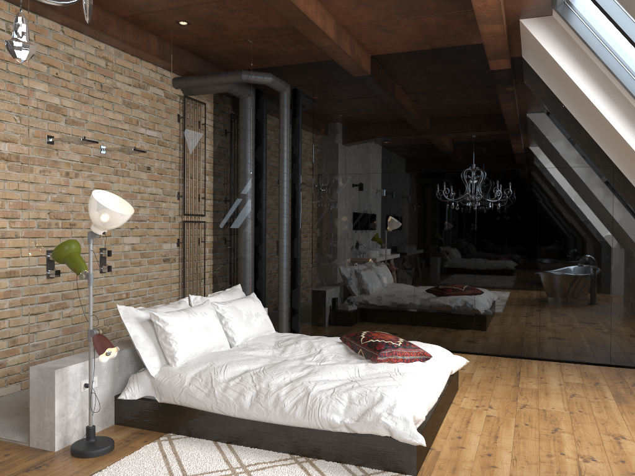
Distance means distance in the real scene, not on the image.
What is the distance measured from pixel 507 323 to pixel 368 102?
2922mm

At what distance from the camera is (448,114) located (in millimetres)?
6067

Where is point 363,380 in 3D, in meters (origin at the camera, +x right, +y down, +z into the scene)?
(0.29, 0.90, 3.47)

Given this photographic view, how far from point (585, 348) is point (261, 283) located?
3.73m

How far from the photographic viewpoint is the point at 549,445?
136 inches

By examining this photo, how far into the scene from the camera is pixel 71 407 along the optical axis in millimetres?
3424

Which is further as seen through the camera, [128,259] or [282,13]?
[282,13]

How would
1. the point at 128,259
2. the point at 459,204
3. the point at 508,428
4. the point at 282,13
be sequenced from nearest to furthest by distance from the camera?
1. the point at 508,428
2. the point at 128,259
3. the point at 282,13
4. the point at 459,204

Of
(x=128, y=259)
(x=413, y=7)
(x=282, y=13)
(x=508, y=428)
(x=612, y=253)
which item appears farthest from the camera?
(x=612, y=253)

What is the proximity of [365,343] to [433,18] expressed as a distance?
317cm

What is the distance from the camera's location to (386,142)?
6.33 metres

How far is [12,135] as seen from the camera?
4.43 m

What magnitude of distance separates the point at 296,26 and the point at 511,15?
185 centimetres

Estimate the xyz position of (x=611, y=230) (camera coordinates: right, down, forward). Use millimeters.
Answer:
(2939, -77, 5493)

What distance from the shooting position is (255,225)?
6970 mm

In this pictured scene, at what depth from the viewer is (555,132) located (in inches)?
223

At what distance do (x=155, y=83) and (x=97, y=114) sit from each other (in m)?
0.75

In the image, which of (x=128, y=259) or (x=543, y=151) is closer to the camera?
(x=128, y=259)

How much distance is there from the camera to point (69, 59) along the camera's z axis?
3.63m

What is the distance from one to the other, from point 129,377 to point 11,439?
0.79 metres

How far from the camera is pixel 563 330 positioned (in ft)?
18.6

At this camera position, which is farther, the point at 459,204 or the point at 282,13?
the point at 459,204

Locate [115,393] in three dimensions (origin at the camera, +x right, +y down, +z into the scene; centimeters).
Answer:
(-139, 107, 378)
